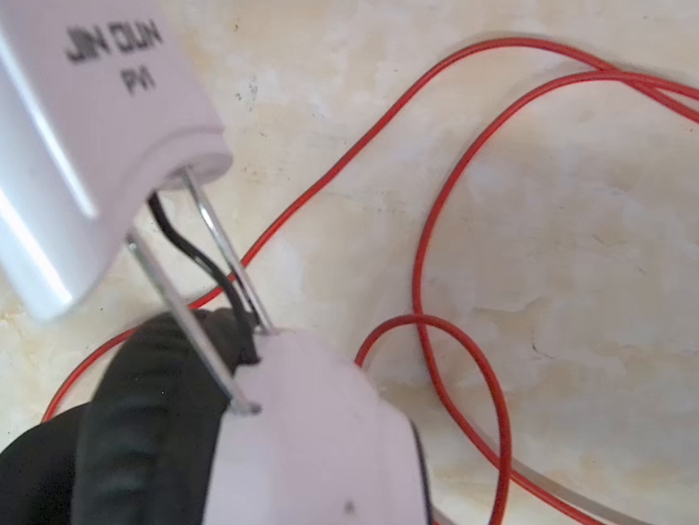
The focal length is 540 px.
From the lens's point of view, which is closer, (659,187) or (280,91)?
(659,187)

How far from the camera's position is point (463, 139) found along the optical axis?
0.23m

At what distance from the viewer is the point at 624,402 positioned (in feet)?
0.68

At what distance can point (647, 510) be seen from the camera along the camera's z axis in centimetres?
20.0

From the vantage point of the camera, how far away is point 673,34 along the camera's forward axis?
0.752ft

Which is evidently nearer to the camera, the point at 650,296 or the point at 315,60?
the point at 650,296

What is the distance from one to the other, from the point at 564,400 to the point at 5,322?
25.1cm

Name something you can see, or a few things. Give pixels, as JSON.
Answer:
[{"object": "orange-red cord", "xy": [425, 268]}]

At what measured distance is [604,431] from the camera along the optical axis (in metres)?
0.21

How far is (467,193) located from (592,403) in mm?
88

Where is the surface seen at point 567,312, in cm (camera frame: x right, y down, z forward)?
(8.1, 1.8, 21.5)

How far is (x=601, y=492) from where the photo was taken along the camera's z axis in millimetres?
202

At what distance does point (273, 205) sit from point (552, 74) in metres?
0.13

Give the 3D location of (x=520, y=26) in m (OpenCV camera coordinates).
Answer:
(0.071, -0.095, 0.239)

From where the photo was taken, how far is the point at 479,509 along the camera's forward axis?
206 mm

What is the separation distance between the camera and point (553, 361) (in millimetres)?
212

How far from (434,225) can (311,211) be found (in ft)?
0.17

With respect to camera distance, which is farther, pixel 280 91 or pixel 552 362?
pixel 280 91
